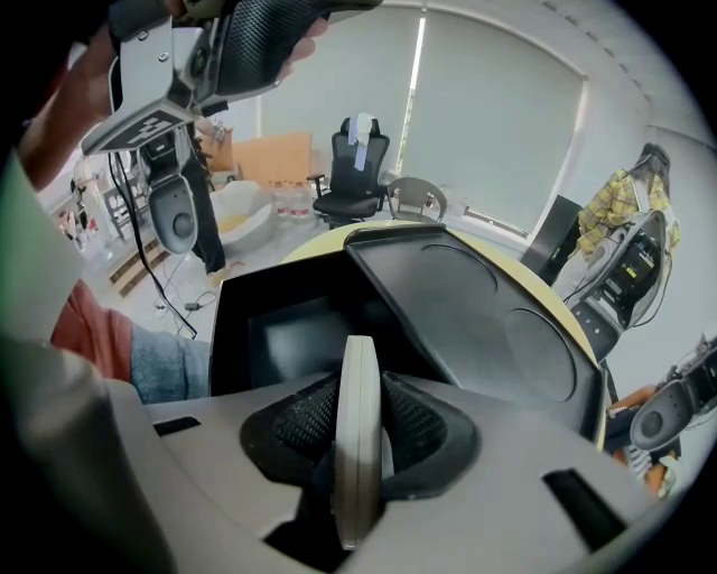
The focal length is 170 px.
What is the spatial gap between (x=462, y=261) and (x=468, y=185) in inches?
92.60

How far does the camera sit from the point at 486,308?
0.12 meters

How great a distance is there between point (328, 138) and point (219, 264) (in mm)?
1955

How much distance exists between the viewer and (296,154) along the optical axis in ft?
5.43

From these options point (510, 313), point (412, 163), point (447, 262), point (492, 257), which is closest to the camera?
point (510, 313)

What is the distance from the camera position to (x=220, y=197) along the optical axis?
1.49 metres

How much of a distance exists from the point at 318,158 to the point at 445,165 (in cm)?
161.8

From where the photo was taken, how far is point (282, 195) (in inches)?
71.13

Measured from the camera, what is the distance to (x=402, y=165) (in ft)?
5.98

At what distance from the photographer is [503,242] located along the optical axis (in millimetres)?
1838

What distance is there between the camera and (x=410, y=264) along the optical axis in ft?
0.49

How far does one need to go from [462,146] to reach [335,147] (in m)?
1.44

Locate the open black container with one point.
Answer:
(229, 338)

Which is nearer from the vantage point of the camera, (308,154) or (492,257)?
(492,257)

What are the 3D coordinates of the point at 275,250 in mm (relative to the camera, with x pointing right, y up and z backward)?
(-957, 428, -1720)

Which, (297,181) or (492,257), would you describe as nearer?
(492,257)

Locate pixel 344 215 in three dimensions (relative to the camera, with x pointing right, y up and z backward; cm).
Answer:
(-16.3, 67.7, -148.1)

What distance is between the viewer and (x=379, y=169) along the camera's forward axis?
163.8 cm
